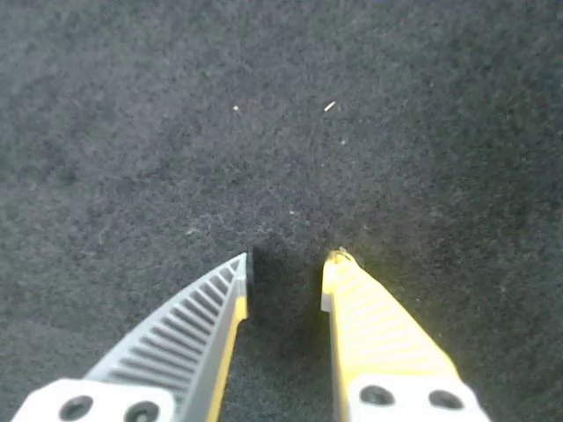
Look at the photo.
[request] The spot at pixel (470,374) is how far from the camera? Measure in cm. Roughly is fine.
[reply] around 13 centimetres
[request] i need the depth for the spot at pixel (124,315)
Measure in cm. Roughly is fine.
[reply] around 12 centimetres
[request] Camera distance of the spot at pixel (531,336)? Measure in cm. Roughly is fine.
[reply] around 12 centimetres
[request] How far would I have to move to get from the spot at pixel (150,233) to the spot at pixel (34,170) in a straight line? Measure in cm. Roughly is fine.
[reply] around 3 centimetres
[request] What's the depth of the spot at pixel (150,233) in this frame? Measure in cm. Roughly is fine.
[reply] around 11 centimetres
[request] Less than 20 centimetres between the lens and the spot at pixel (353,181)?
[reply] yes
